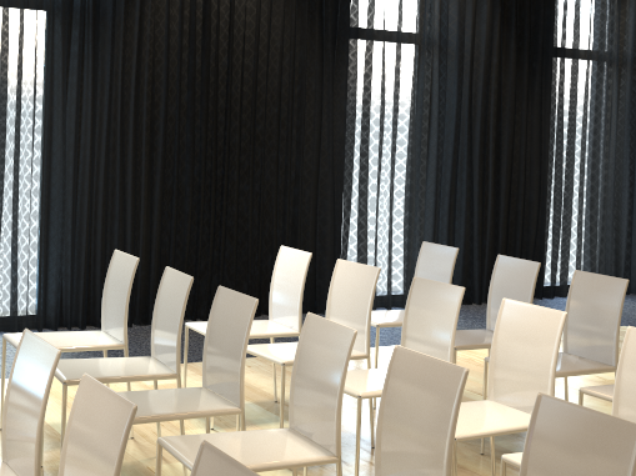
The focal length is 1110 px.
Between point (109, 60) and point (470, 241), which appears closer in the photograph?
point (109, 60)

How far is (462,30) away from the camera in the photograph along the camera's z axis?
9376mm

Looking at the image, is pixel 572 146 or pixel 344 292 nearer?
pixel 344 292

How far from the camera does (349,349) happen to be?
367 cm

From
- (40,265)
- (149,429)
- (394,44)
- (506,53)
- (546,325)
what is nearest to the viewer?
(546,325)

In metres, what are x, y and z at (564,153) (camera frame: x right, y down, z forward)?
(2.30, -0.79, 10.22)

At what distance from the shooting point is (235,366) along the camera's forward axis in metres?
4.31

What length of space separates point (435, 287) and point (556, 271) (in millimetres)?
5559

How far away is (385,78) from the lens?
9.10 metres

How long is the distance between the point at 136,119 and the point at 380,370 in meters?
3.76

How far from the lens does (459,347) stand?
5546 millimetres

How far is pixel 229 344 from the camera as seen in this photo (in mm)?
4378

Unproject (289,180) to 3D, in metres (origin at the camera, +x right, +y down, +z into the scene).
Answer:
(-0.22, -0.45, 8.72)

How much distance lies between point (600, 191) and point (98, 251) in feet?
16.2

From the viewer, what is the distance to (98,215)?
8.04m

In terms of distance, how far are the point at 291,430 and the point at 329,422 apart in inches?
10.7

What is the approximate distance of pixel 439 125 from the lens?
30.8 ft

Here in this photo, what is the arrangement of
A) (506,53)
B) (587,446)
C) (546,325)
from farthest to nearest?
(506,53) > (546,325) > (587,446)

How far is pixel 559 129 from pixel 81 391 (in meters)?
7.78

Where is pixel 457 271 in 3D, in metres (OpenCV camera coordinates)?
(1.23, 0.29, 9.70)

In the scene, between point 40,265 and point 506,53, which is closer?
point 40,265

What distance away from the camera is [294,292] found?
19.4 ft

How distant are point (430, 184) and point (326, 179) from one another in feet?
3.51
